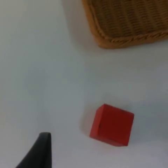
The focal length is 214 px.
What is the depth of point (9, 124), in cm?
35.7
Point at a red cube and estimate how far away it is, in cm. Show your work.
Pixel: (112, 124)
Endpoints: (93, 120), (131, 131)
Size in pixels = √((131 − 93)² + (131 − 120)²) = 40 px
Real size ≈ 6.3 cm
Distance from the camera = focal length × real size / size in pixels = 214 × 6.3 / 40 = 33.7 cm
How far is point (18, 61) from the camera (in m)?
0.39
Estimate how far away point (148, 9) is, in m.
0.43
